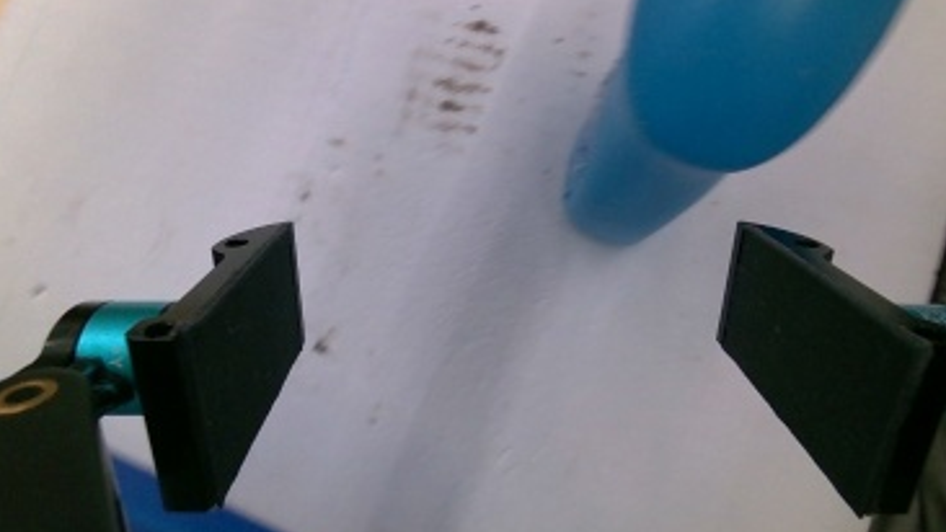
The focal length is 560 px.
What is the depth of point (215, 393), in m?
0.07
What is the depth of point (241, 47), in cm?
30.1
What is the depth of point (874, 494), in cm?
7.0
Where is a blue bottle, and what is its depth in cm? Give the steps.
Location: (766, 11)
Edges: (630, 34), (823, 111)
Apparent span = sqrt((823 - 630)**2 + (111 - 34)**2) = 208 px
Physical span ~ 4.3 cm
Depth = focal length * physical span / apparent span = 560 * 4.3 / 208 = 11.6 cm
